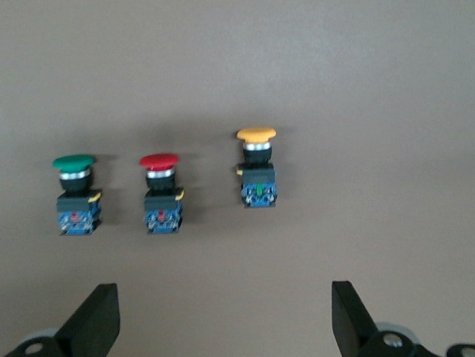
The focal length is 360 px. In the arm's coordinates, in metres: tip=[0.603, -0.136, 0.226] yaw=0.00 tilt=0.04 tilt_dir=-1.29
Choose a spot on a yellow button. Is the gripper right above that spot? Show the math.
Yellow button: at (256, 165)
Where the gripper would land: (234, 178)
Gap right in the image ≈ 0.023 m
Gap up in the image ≈ 0.017 m
Image right, in the arm's axes = (cos(yaw), sin(yaw)) = (cos(0.00), sin(0.00)) = (1.000, 0.000)
Image up, in the arm's axes = (-sin(yaw), cos(yaw)) = (0.000, 1.000)
Move = gap right × image right + gap up × image up = 0.023 × (1.000, 0.000) + 0.017 × (0.000, 1.000) = (0.023, 0.017) m
Target = tip + move = (0.603, -0.136) + (0.023, 0.017) = (0.626, -0.119) m
Distance to move = √(0.023² + 0.017²) = 0.029 m
Lined up (within 0.02 m)? 0.029 ≥ 0.02, so no
